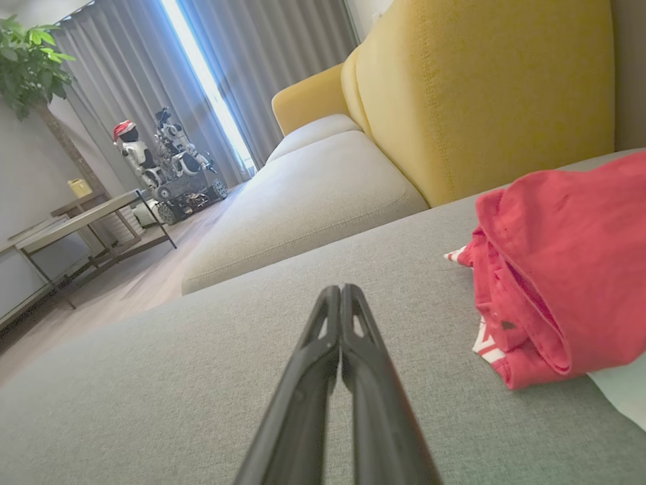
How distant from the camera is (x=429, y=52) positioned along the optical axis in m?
0.498

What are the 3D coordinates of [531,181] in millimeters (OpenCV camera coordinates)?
(143, -42, 223)

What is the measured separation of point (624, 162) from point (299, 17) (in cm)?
376.5

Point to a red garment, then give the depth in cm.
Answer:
(613, 263), 16.5 cm

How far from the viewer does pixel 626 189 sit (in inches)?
7.35

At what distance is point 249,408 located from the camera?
0.781 feet

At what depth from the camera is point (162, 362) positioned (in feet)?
1.126

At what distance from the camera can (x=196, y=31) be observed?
131.26 inches

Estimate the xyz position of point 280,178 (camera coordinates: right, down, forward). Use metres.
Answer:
(-0.135, -0.202, 1.077)

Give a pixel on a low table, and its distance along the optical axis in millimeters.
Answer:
(89,215), 2044 millimeters

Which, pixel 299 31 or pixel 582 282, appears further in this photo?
pixel 299 31

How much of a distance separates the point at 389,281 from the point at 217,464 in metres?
0.199

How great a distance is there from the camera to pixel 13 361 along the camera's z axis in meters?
1.684

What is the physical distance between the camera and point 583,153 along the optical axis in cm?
53.3

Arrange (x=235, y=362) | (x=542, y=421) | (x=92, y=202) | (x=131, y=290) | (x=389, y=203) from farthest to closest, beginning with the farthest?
1. (x=92, y=202)
2. (x=131, y=290)
3. (x=389, y=203)
4. (x=235, y=362)
5. (x=542, y=421)

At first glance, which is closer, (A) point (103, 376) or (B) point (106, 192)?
(A) point (103, 376)

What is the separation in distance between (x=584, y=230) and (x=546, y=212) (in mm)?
26

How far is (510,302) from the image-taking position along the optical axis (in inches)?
7.45

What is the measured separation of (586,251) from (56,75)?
381.4 centimetres
